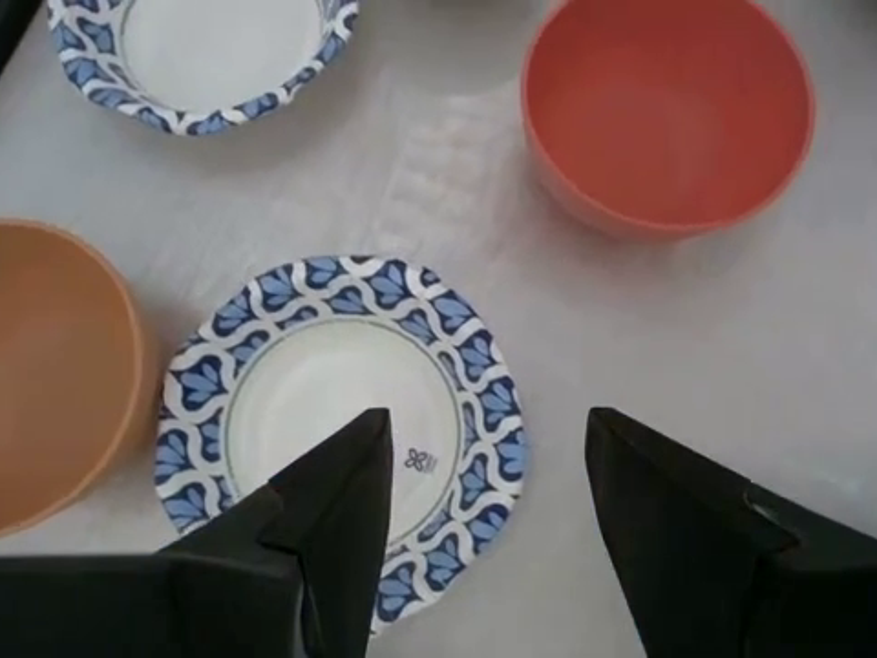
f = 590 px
State the distance between the gripper fingertips and the orange bowl near (x=671, y=99). Give it in metres.
Answer:
Around 0.333 m
Would the patterned bowl near (x=196, y=70) remain out ahead of the end effector after it moves 0.2 m forward? Write 1 for yes and 0 for no.
Answer:
1
Which way, up or down in the wrist camera picture, should the jaws move so they point straight at the patterned bowl near (x=196, y=70)?
Answer:
Up
Looking at the image, how far left or right of the fingertips is the patterned bowl near (x=196, y=70)? Give it in metres.
Answer:
0.169 m left
